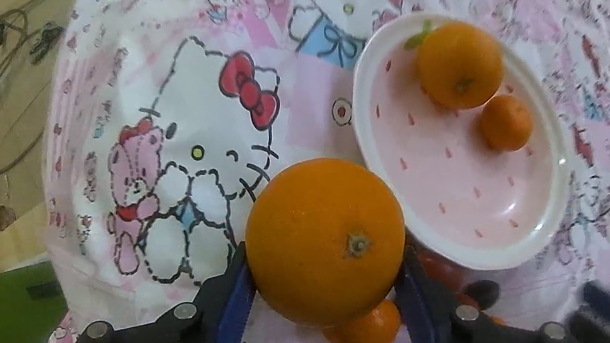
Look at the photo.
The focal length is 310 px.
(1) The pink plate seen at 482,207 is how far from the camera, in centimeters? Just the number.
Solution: 20.9
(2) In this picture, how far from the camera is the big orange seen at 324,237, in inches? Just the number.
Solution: 3.7
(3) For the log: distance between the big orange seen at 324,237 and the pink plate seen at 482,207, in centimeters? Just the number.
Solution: 16.4
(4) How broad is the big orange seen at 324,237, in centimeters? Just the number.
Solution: 5.2
